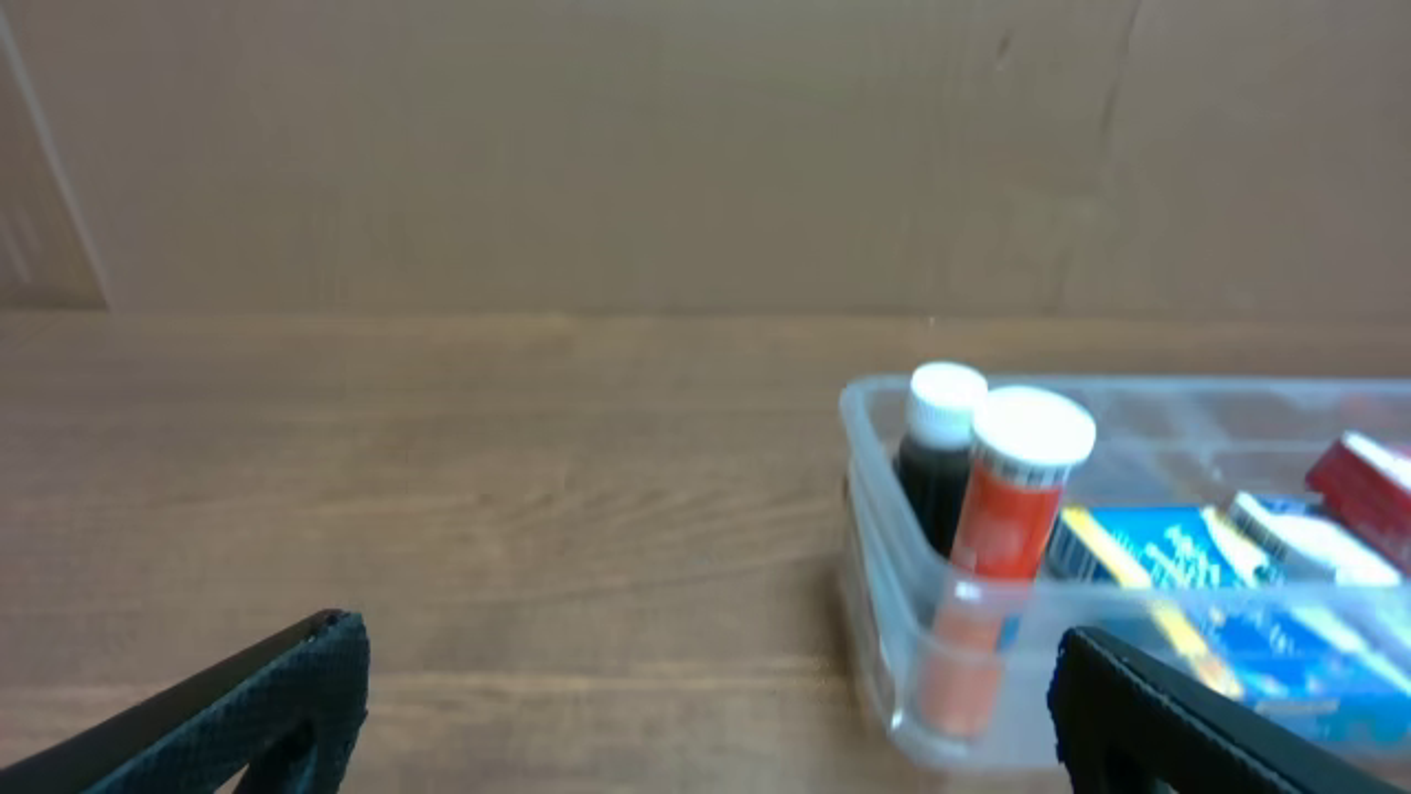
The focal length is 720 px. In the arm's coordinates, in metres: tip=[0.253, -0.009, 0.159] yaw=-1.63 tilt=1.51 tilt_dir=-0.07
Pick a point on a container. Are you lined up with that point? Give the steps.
Container: at (1202, 437)
Going straight down, the gripper lands: below the image
Error right in the image ≈ 0.240 m
Error up in the image ≈ 0.219 m
Image right, in the arm's axes = (cos(yaw), sin(yaw)) = (cos(-1.63), sin(-1.63)) = (-0.059, -0.998)
Image up, in the arm's axes = (-sin(yaw), cos(yaw)) = (0.998, -0.059)
Move = error right * image right + error up * image up = 0.240 * (-0.059, -0.998) + 0.219 * (0.998, -0.059) = (0.204, -0.252) m
Goal = tip + move = (0.253, -0.009) + (0.204, -0.252) = (0.457, -0.261) m
Length of the move = sqrt(0.204^2 + (-0.252)^2) = 0.324 m
Lined up (within 0.02 m)? 0.324 >= 0.02, so no
